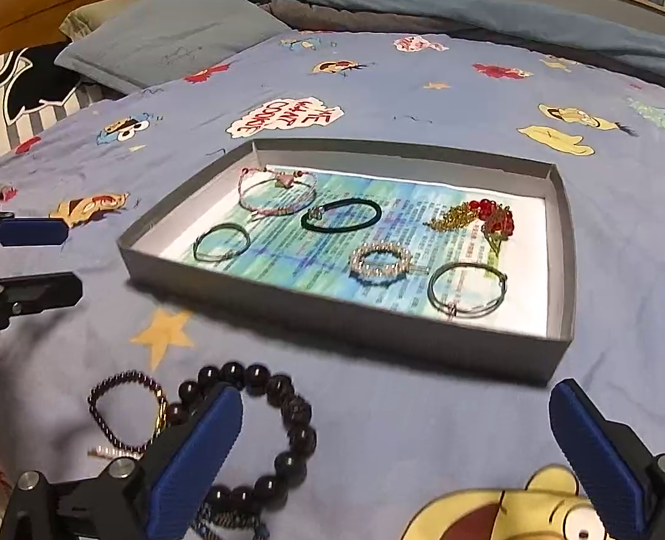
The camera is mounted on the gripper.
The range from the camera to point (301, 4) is 112 cm.
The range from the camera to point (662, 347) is 16 cm.
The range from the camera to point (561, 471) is 12 cm.
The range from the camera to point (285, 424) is 17 cm.
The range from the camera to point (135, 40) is 78 cm.
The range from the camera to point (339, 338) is 20 cm.
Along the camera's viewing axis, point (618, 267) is 21 cm out.
